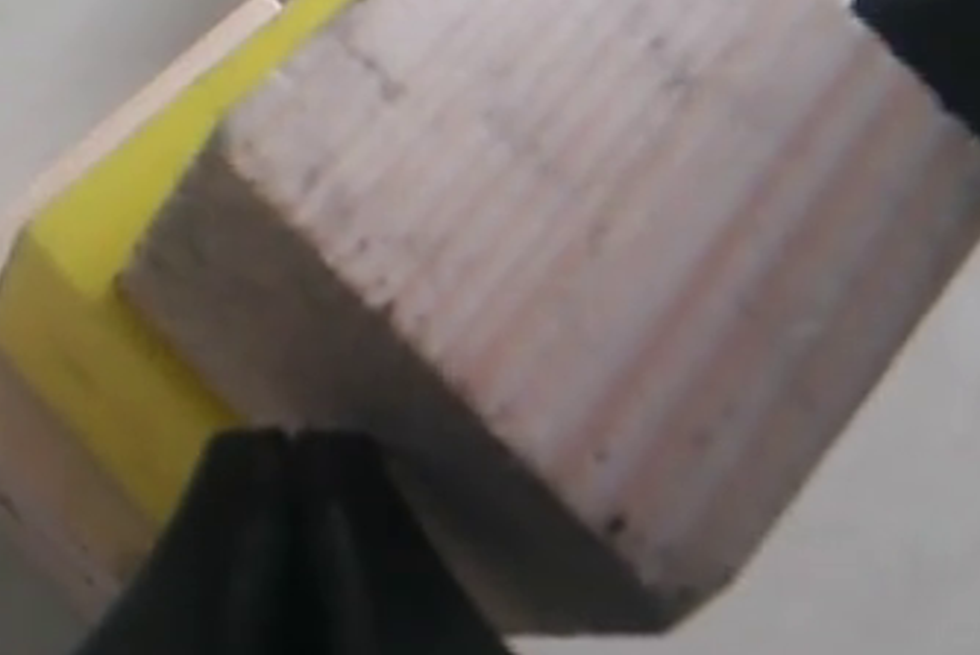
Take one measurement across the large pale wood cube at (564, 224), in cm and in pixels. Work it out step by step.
Actual size ≈ 4.8 cm
Edge pixels: (339, 23), (820, 453)
Size in the image = √((820 - 339)² + (453 - 23)²) = 645 px
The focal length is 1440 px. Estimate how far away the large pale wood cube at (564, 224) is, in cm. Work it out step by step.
Depth = focal length · actual size / size in the image = 1440 · 4.8 / 645 = 10.7 cm
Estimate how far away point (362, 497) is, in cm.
10.3
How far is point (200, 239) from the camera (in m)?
0.117
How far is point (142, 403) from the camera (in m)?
0.160
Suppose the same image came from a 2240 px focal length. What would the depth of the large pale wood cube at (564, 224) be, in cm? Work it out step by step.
Depth = focal length · actual size / size in the image = 2240 · 4.8 / 645 = 16.7 cm
